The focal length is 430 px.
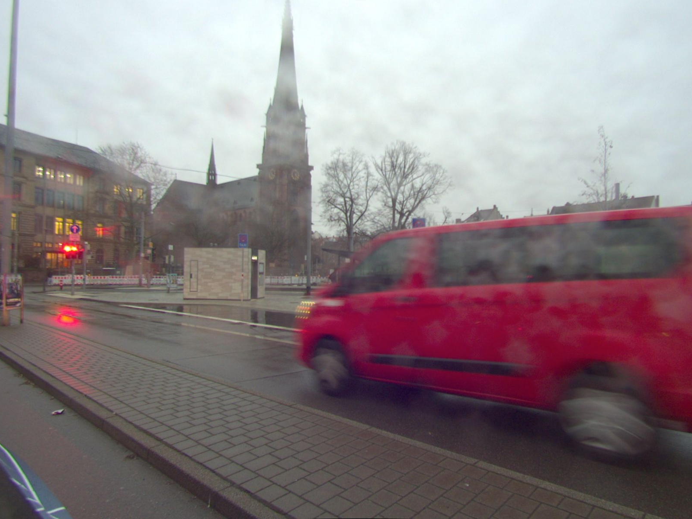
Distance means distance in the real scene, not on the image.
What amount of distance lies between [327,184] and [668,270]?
69901mm

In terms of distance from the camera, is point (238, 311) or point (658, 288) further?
point (238, 311)

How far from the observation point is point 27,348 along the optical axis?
25.4 feet

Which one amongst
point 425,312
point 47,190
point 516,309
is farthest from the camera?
point 47,190

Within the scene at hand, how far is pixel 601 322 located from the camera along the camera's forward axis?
129 inches

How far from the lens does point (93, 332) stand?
1069cm

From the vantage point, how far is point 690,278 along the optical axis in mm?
3003

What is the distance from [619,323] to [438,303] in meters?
1.55

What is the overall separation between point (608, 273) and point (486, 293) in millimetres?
994

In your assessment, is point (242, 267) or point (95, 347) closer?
point (95, 347)

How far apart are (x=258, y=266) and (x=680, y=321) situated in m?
23.2

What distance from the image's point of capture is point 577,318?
11.1 ft

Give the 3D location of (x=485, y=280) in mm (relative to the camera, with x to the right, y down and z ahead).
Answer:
(1314, 188, 4010)

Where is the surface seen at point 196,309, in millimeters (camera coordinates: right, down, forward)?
(-8121, 2643, 23838)

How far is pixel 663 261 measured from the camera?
10.1ft

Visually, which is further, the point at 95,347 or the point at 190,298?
the point at 190,298

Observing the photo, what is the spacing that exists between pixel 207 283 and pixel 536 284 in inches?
873

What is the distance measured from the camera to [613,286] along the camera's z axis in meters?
3.30

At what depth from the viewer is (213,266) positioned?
2375 cm

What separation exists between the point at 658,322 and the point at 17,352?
29.7 feet

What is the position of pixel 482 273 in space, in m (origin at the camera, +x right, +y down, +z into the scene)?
(1.27, 0.12, 3.99)

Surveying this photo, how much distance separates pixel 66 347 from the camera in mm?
7749

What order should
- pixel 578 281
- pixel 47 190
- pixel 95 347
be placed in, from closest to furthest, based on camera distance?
pixel 578 281 → pixel 95 347 → pixel 47 190
